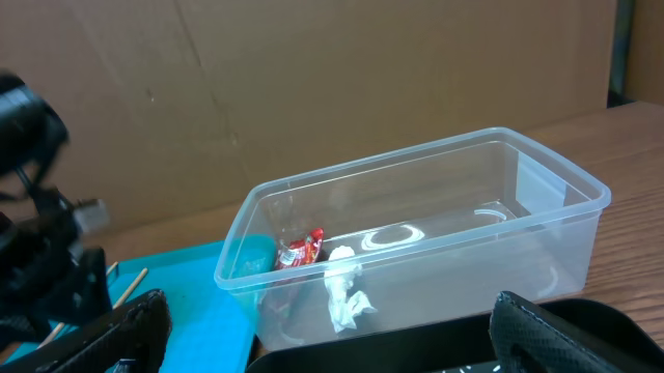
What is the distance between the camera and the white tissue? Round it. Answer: 29 centimetres
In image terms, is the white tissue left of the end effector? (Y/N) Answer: N
